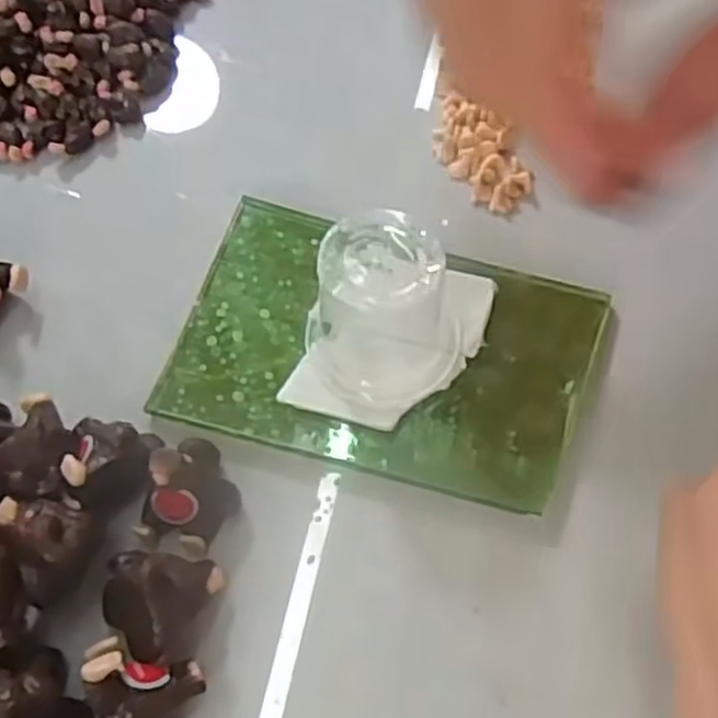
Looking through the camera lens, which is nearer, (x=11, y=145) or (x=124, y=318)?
(x=124, y=318)

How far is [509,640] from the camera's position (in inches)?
7.15

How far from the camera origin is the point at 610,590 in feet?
0.598

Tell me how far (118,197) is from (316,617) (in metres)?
0.133

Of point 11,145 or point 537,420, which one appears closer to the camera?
point 537,420

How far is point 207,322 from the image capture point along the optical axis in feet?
0.703

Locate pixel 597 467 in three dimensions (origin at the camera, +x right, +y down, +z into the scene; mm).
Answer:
(57, 26, 192)

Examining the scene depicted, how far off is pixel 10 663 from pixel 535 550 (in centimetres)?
11.4

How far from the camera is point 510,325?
210 mm

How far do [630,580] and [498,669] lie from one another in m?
0.036

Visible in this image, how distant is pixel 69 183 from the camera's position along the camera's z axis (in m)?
0.242

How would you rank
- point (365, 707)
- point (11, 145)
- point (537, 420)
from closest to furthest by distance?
point (365, 707) < point (537, 420) < point (11, 145)

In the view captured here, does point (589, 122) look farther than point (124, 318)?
No

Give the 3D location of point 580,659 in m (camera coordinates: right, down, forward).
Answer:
(0.049, 0.066, 0.177)

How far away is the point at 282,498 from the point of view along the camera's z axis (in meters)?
0.199

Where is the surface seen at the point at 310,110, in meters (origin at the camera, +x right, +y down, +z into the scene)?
(-0.014, -0.074, 0.244)

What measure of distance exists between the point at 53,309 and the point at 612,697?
0.169 metres

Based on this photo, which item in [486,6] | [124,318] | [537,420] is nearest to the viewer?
[486,6]

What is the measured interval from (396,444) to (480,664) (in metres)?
0.053

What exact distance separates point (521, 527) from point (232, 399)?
0.077m

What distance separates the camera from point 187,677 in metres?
0.172

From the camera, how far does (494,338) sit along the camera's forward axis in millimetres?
208

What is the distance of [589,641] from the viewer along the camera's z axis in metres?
0.179
